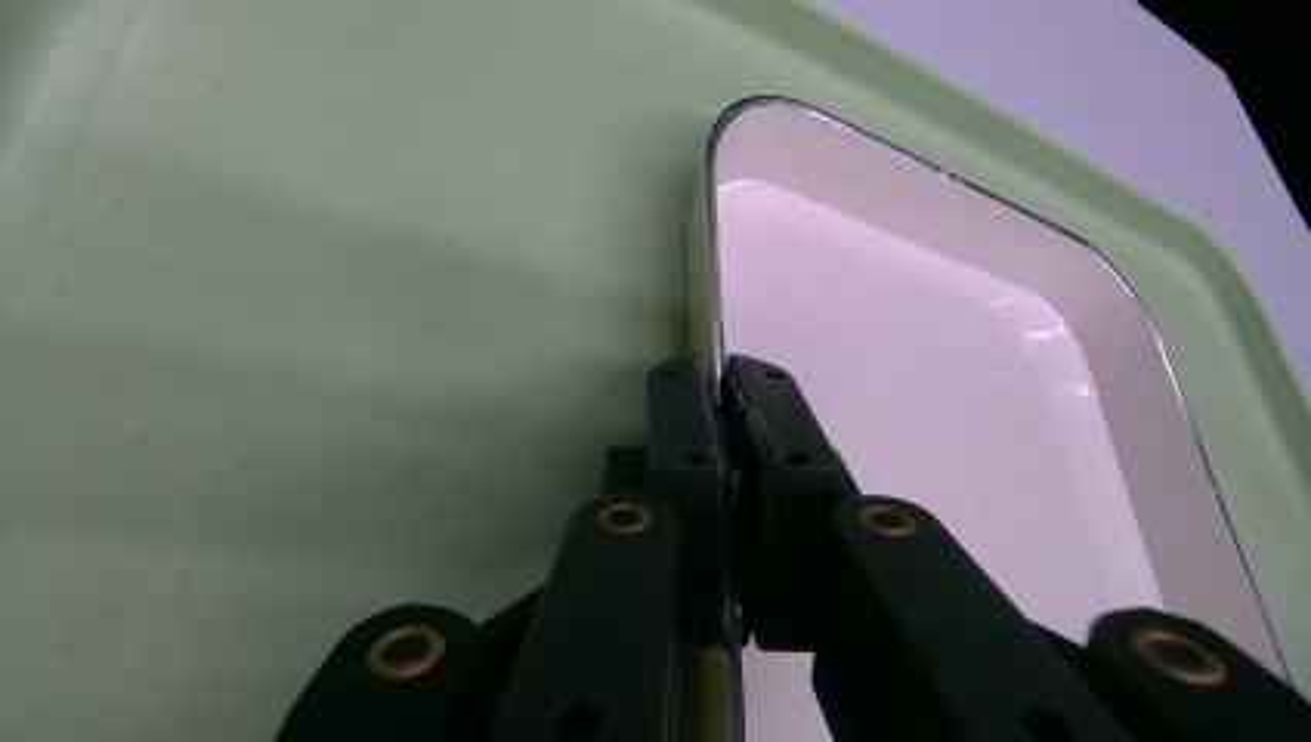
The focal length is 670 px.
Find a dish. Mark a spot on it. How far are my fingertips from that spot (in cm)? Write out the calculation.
Where the fingertips would meet: pixel (712, 415), depth ≈ 11.4 cm
Dish: pixel (926, 384), depth ≈ 16.2 cm
Ahead = object depth - fingertip depth = 16.2 - 11.4 = 4.8 cm
Right of the fingertips ≈ 5.6 cm
Down from the fingertips ≈ -0.4 cm
Straight-line distance = √(ahead² + right² + down²) = √(4.8² + 5.6² + (-0.4)²) = 7.4 cm
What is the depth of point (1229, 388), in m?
0.251
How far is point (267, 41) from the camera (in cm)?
10.9
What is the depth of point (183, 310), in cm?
8.8
